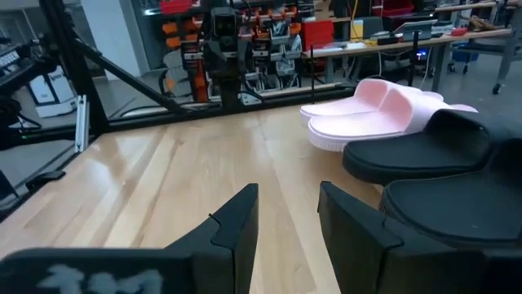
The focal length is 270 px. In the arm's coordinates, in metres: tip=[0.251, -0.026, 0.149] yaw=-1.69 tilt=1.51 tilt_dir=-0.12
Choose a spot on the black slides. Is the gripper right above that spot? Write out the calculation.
Black slides: pixel (441, 171)
Where the gripper would land: below the image
Gap right in the image ≈ 0.164 m
Gap up in the image ≈ 0.144 m
Image right, in the arm's axes = (cos(yaw), sin(yaw)) = (cos(-1.69), sin(-1.69)) = (-0.119, -0.993)
Image up, in the arm's axes = (-sin(yaw), cos(yaw)) = (0.993, -0.119)
Move = gap right * image right + gap up * image up = 0.164 * (-0.119, -0.993) + 0.144 * (0.993, -0.119) = (0.123, -0.180) m
New position = tip + move = (0.251, -0.026) + (0.123, -0.180) = (0.374, -0.206) m
Distance to move = sqrt(0.123^2 + (-0.180)^2) = 0.218 m
Lined up (within 0.02 m)? 0.218 >= 0.02, so no
